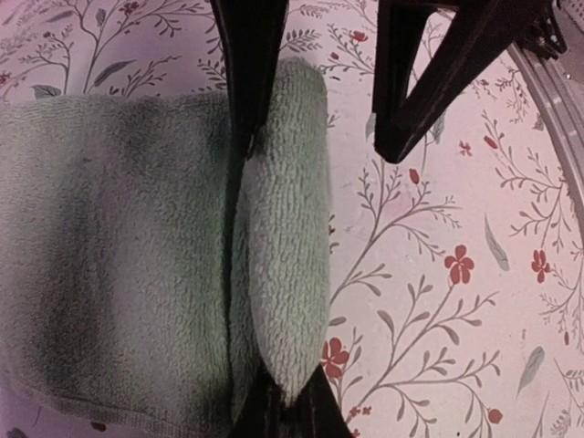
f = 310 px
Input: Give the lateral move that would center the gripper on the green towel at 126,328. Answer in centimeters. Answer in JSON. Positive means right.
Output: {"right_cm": -5.3}
